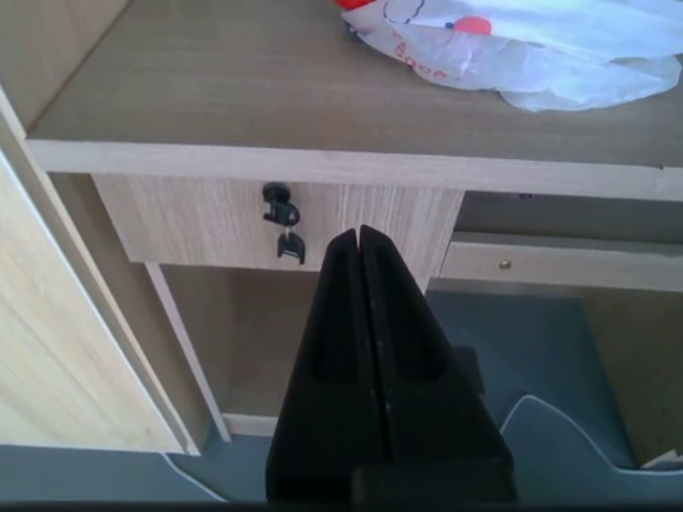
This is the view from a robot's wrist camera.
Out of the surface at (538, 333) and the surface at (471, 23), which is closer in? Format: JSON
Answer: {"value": "surface at (471, 23)"}
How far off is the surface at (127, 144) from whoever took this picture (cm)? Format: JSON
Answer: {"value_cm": 33.1}
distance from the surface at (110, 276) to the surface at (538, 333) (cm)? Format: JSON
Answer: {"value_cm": 100.2}
